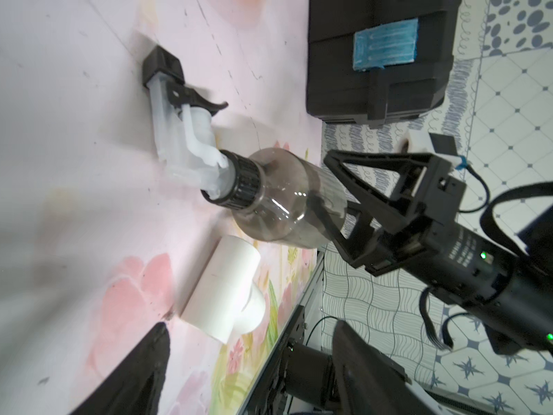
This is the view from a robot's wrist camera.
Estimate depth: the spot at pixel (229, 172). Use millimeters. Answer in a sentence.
From where the picture was taken, the spot at pixel (229, 172) is about 123 mm away.
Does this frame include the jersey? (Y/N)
N
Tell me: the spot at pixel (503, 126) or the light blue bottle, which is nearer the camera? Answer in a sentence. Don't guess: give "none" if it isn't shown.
none
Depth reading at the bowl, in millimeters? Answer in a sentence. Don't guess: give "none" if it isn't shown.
none
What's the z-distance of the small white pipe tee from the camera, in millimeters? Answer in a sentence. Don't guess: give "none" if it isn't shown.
In camera coordinates, the small white pipe tee has a depth of 153 mm.
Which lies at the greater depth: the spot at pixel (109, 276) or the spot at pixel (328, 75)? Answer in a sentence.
Seen from the camera, of the spot at pixel (109, 276) and the spot at pixel (328, 75) the further one is the spot at pixel (328, 75).
